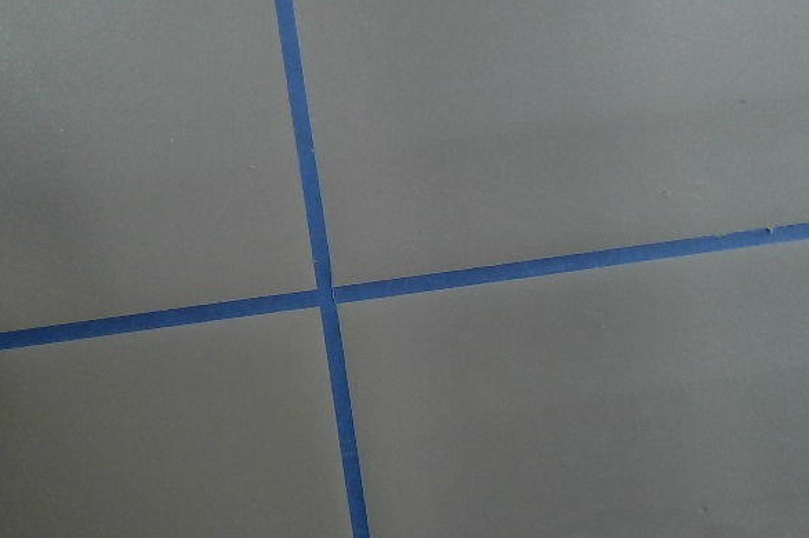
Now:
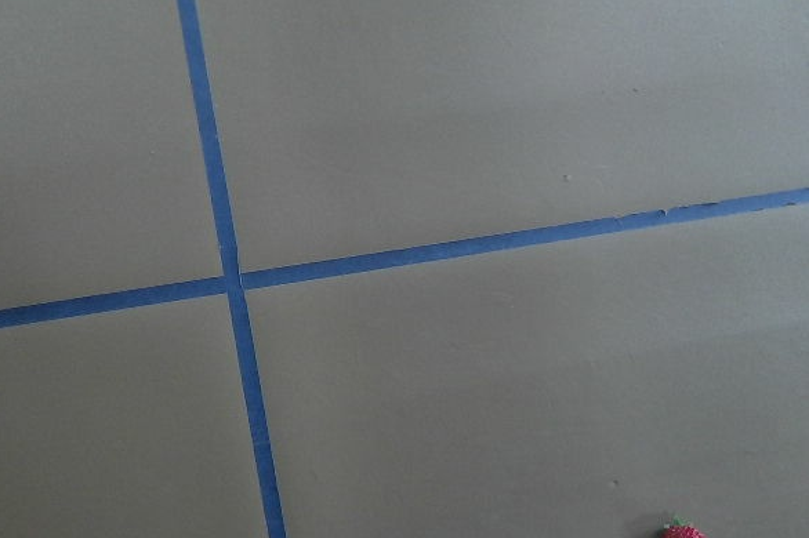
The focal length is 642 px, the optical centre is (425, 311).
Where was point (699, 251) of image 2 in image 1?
[805, 273]
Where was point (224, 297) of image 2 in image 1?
[316, 310]
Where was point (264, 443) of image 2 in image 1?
[352, 454]
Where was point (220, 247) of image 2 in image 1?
[313, 261]
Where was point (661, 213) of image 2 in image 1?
[766, 231]
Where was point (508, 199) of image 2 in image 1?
[604, 215]
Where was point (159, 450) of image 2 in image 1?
[252, 457]
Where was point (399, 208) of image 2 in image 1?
[491, 224]
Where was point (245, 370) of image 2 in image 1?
[335, 382]
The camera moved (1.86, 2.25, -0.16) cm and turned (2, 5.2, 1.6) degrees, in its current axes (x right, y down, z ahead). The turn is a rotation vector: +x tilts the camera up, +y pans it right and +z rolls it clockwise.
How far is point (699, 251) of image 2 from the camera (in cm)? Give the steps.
Same point in image 1: (805, 273)
Lens distortion: small
Without the rotation = (805, 273) rotated by (-2, -5.2, -1.6) degrees = (729, 287)
Shift in y = 287 - 251 = 36 px
Pixels from centre = 287 - 311 = -24 px
Depth = (focal length × move down - pixels from centre × move ahead) / shift = (642 × 2.25 - (-24) × (-0.16)) / 36 = (1444.5 - 3.84) / 36 = 1440.66 / 36 = 40.0 cm
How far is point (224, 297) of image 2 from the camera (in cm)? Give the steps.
Same point in image 1: (316, 310)
Lens distortion: small
Without the rotation = (316, 310) rotated by (-2, -5.2, -1.6) degrees = (255, 337)
Shift in y = 337 - 297 = 40 px
Pixels from centre = 337 - 311 = 26 px
Depth = (focal length × move down - pixels from centre × move ahead) / shift = (642 × 2.25 - 26 × (-0.16)) / 40 = (1444.5 - (-4.16)) / 40 = 1448.66 / 40 = 36.2 cm
